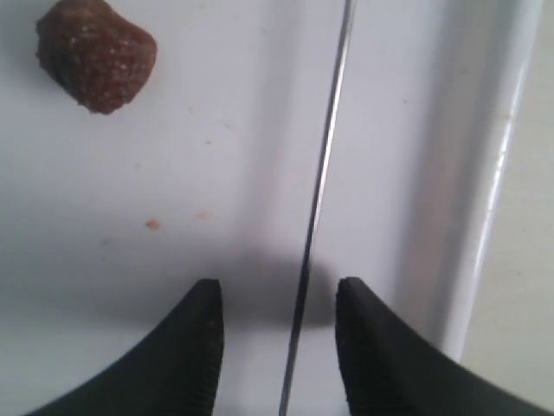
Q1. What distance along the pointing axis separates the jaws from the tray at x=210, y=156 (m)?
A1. 0.012 m

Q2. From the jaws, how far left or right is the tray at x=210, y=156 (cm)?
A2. 1.9 cm to the left

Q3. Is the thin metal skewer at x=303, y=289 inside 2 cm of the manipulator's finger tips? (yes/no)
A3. yes

